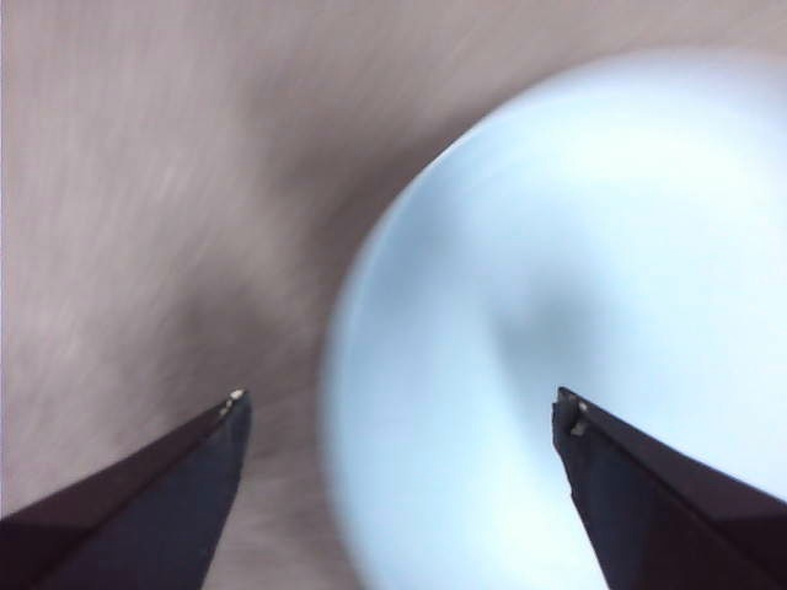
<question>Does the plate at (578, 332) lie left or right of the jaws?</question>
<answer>Right</answer>
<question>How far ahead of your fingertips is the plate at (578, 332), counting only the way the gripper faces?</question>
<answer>~7.3 centimetres</answer>
